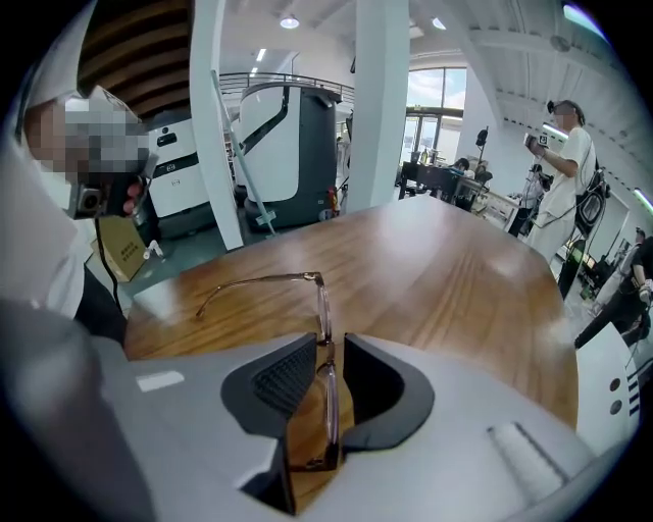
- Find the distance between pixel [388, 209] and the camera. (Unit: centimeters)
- 43.5 centimetres.
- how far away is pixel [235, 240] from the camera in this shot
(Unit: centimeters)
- 81.4 centimetres.
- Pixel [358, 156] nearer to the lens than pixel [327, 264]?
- No.
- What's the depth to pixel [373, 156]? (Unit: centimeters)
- 75.9 centimetres.
